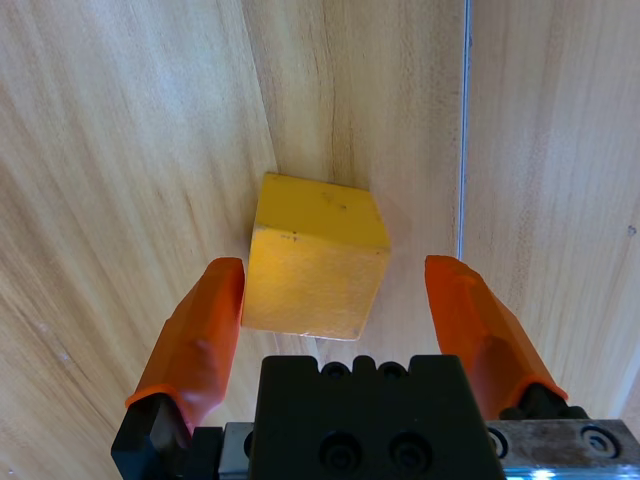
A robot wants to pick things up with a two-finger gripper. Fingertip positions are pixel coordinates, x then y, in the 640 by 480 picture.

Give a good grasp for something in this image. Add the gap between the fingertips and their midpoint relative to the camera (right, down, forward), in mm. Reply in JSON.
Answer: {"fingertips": [[213, 285], [409, 164]], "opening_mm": 85, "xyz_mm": [-6, -7, 141]}

